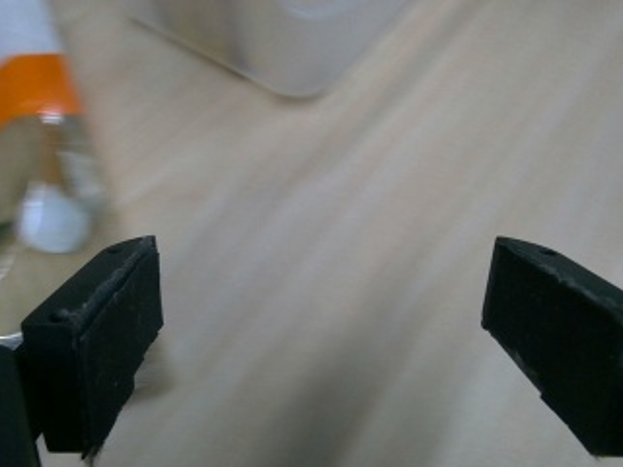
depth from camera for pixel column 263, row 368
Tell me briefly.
Roughly 142 mm from the viewpoint.
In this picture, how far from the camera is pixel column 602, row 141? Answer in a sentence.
It's 188 mm away.
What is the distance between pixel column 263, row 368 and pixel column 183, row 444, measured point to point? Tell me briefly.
About 34 mm, straight-line.
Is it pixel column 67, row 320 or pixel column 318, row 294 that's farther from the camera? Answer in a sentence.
Pixel column 318, row 294 is the farther one.
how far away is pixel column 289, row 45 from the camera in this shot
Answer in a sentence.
The depth is 160 mm.
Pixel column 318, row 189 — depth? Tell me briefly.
175 mm or so.
